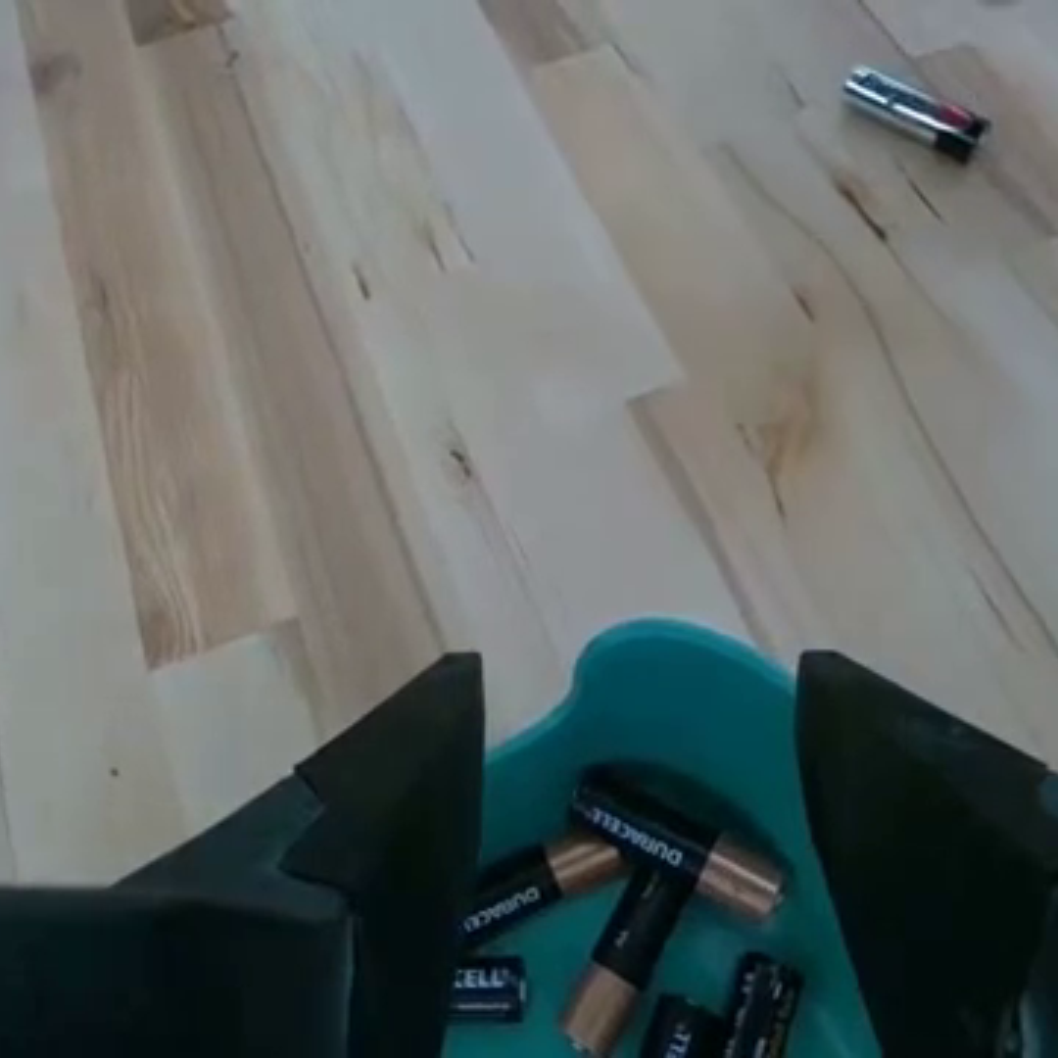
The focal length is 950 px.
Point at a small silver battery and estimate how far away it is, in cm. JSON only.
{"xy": [891, 101], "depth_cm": 31.9}
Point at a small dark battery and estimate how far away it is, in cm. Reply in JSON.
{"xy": [492, 980], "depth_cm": 21.2}
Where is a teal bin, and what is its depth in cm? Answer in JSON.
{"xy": [683, 700], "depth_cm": 19.0}
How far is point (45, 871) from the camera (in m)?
0.239
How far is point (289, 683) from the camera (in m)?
0.256
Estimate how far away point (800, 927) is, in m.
0.215
